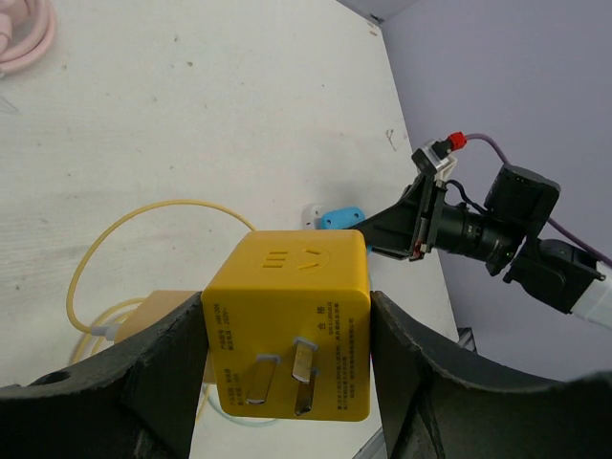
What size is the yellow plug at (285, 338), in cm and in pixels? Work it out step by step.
Actual span: about 7.7 cm
Edge pixels: (285, 231), (285, 418)
Span in the image = 418 - 231 = 187 px
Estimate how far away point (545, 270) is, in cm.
41.2
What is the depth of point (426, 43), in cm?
82.2
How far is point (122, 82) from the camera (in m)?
0.33
